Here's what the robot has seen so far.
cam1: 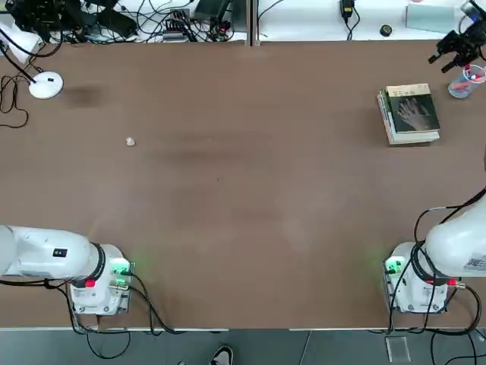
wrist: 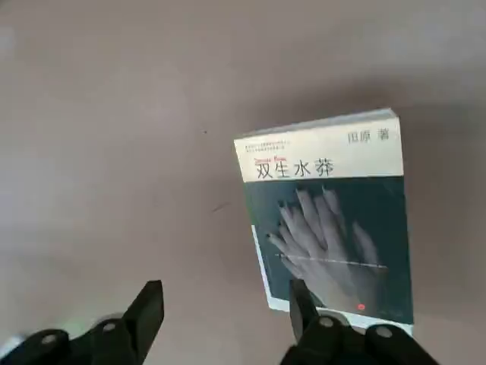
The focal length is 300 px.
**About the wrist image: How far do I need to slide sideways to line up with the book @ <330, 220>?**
9.8 cm to the right.

